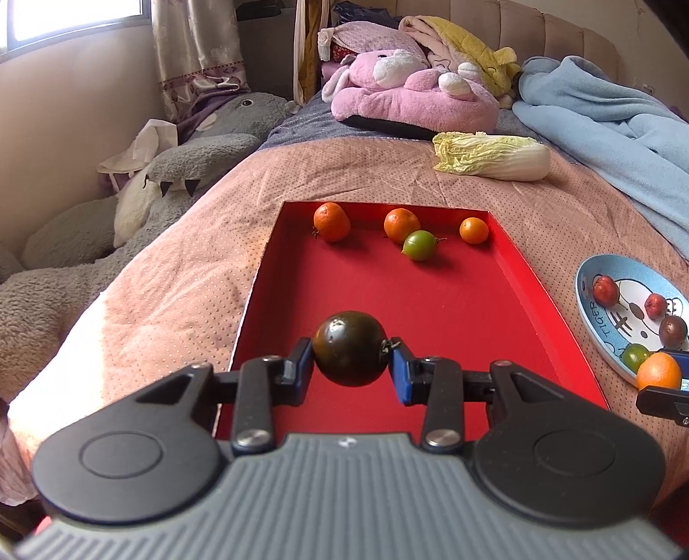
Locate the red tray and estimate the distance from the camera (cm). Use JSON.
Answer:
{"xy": [452, 311], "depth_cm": 26.6}

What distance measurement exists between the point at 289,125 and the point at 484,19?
5.084 ft

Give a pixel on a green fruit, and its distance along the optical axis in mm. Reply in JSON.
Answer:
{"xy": [418, 245], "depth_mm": 302}

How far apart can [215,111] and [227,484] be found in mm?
1364

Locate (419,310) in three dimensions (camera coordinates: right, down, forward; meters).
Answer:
(0.063, 0.026, 0.266)

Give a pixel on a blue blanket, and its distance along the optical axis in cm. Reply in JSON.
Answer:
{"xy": [605, 127], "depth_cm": 46.8}

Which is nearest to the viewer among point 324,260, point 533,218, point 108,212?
point 324,260

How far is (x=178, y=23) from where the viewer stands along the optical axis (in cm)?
94.7

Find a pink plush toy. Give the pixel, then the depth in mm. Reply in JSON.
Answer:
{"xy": [409, 100], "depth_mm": 549}

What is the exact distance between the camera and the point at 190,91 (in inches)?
45.81

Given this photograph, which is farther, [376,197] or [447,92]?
[447,92]

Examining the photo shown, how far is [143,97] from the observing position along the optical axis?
3.416 feet

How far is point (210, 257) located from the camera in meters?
0.312

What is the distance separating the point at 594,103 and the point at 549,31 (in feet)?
4.406

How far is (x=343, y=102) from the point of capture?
0.617 metres

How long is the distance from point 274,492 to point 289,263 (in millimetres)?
267

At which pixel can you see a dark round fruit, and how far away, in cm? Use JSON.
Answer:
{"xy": [350, 348], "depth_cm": 13.1}

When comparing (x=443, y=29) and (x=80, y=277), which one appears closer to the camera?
(x=80, y=277)

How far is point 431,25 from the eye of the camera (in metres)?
0.969

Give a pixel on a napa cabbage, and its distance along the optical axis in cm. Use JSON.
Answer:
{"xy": [492, 160], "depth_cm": 45.6}

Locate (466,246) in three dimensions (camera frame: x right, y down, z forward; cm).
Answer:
(13.5, -3.6, 34.0)

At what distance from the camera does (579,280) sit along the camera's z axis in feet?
0.872

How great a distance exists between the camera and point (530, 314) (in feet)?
0.849
